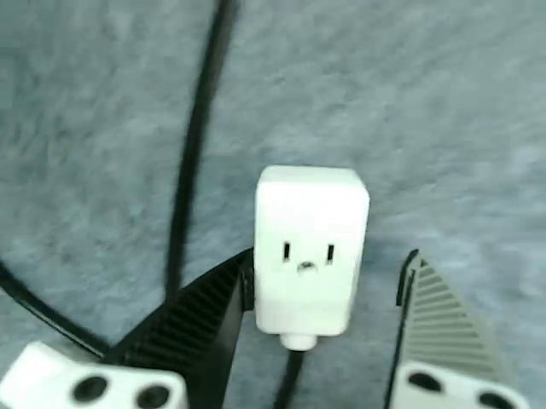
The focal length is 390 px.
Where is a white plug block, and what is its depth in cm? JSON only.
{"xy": [311, 209], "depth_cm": 10.6}
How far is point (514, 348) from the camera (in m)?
0.13
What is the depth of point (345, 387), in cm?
14.1
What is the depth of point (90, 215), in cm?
12.7
